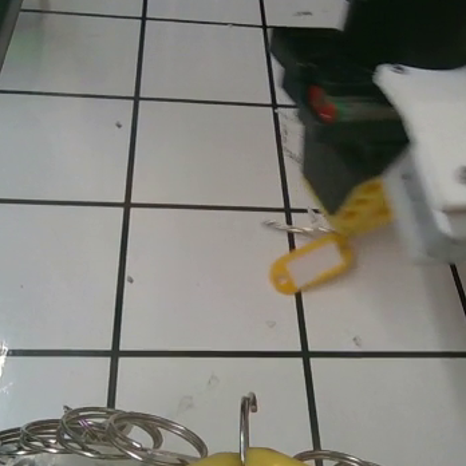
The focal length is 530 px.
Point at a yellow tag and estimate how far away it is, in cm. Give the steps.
Location: (327, 257)
Edge pixels: (272, 283), (350, 246)
Size in pixels = sqrt((350 - 272)**2 + (283 - 246)**2) = 86 px
True size ~ 5.1 cm
Distance = focal length * true size / size in pixels = 530 * 5.1 / 86 = 31.4 cm
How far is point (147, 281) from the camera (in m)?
0.297
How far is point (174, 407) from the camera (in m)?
0.259
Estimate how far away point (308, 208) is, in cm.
33.7
